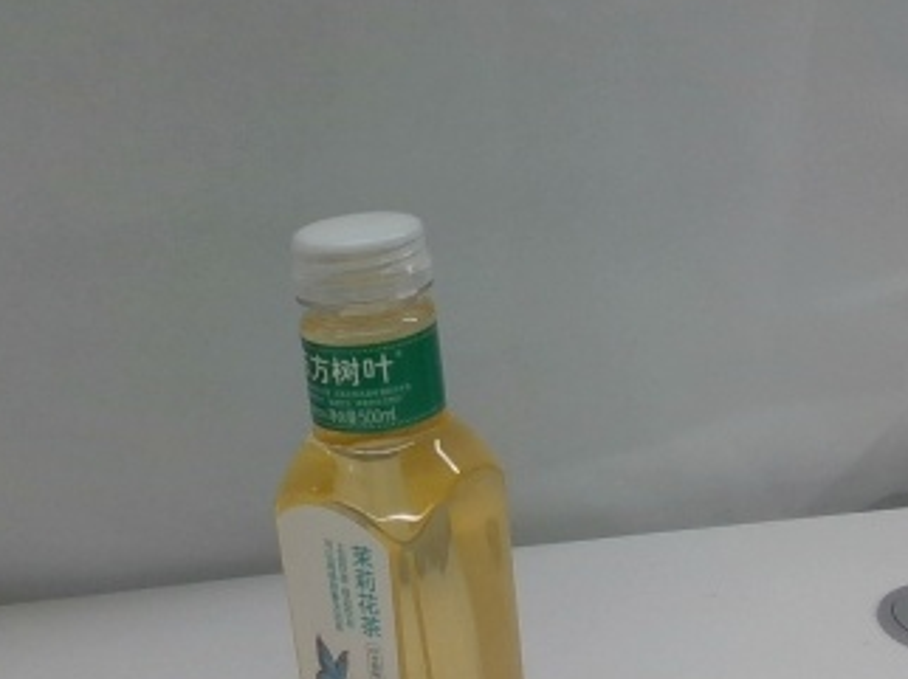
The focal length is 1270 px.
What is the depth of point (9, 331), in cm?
58.5
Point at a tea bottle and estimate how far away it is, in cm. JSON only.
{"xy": [399, 652], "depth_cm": 36.4}
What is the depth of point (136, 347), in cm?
59.1
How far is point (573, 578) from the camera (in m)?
0.57
